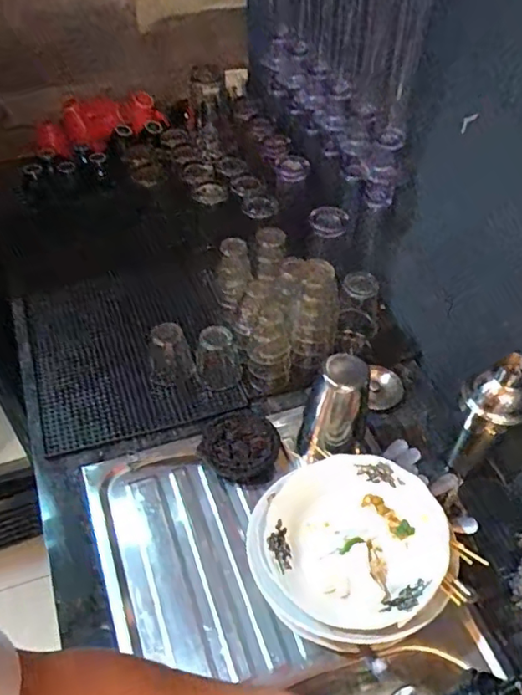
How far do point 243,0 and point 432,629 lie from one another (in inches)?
50.43

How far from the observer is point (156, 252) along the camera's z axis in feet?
3.642

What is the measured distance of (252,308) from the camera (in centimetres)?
83.6

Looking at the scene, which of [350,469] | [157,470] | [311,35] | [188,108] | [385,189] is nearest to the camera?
[350,469]

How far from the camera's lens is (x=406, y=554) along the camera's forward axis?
567mm

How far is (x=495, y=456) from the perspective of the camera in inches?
28.87

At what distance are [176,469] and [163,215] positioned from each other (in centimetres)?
51.9

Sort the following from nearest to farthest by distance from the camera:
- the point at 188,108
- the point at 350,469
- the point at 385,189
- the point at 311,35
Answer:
the point at 350,469 → the point at 385,189 → the point at 311,35 → the point at 188,108

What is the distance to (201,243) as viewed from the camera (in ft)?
3.569

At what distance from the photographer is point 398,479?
23.58 inches

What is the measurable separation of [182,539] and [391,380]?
0.385 metres

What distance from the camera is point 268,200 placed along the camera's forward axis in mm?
973

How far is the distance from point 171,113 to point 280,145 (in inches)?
15.55

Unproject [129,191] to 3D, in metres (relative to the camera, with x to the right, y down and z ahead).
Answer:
(-0.250, -0.292, 1.090)

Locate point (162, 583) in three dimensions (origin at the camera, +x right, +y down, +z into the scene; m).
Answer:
(-0.118, 0.284, 0.645)

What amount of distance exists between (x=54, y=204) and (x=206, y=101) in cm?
38.1

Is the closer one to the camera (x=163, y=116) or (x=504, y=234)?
(x=504, y=234)

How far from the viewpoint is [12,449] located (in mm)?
1337

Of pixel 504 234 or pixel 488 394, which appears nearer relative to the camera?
pixel 488 394

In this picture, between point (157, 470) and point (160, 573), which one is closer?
point (160, 573)

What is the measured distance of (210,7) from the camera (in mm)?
1289

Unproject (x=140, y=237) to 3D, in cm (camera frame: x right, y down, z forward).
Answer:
(-23.0, -20.7, 109.2)

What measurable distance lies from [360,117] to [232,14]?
65.0 centimetres
